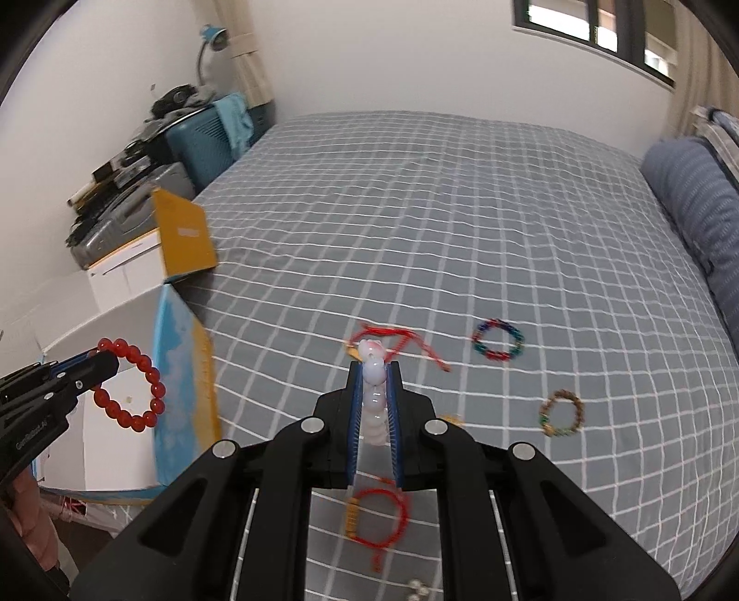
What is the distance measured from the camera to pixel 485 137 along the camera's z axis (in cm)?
75.1

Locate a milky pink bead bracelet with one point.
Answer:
(374, 397)

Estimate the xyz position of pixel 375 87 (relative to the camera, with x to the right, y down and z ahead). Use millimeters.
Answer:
(-4, -803, 854)

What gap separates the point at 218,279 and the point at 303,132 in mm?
725

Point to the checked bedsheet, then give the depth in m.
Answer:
(462, 208), 0.548 m

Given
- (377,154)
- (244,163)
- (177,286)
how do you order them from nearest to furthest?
(177,286)
(377,154)
(244,163)

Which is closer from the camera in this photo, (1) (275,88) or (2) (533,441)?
(2) (533,441)

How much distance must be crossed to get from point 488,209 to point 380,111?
66.6cm

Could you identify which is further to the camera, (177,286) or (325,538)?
(177,286)

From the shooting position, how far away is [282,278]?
443mm

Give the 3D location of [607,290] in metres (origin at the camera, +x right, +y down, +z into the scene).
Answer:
(0.399, -0.018, 0.373)

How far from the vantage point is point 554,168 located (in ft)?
2.12

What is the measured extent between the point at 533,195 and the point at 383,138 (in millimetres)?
491

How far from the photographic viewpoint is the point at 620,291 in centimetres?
36.6

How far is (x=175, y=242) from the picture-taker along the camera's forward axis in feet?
1.00

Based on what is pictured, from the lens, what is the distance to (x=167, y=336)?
23.9 centimetres

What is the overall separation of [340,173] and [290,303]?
0.46 metres

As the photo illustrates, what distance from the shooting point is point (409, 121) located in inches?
32.80

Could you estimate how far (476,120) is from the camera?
82.1 cm
